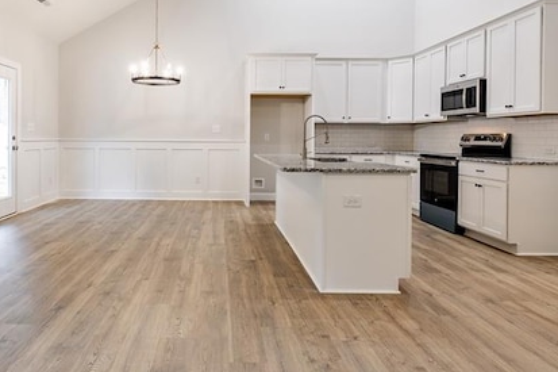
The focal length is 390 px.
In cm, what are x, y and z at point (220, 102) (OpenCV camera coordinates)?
(-107, -153, 686)

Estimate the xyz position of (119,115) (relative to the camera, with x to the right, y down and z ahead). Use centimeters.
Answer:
(-292, -128, 672)

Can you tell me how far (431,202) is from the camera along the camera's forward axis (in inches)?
219

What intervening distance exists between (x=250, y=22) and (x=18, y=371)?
6.33 metres

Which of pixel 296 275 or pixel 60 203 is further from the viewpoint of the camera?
pixel 60 203

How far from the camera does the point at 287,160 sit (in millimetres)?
3826

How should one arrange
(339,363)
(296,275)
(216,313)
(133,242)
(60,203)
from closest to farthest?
1. (339,363)
2. (216,313)
3. (296,275)
4. (133,242)
5. (60,203)

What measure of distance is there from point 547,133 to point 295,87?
3433 millimetres

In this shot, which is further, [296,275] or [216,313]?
[296,275]

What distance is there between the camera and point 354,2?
22.8 ft

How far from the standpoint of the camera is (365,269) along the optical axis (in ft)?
9.91

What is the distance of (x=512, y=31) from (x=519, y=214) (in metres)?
1.97

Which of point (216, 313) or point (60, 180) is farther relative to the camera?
point (60, 180)

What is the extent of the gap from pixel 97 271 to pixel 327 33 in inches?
222

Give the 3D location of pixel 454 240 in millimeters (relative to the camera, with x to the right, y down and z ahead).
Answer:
(1973, 593, 4798)

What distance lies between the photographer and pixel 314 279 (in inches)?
125

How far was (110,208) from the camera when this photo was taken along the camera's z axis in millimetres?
5930

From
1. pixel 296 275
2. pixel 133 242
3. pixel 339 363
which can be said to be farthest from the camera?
pixel 133 242

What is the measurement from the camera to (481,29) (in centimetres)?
488

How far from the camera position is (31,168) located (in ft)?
18.9

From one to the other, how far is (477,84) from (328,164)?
2688 millimetres

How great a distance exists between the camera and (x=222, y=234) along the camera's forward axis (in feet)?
15.1

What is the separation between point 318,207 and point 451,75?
3.65 metres
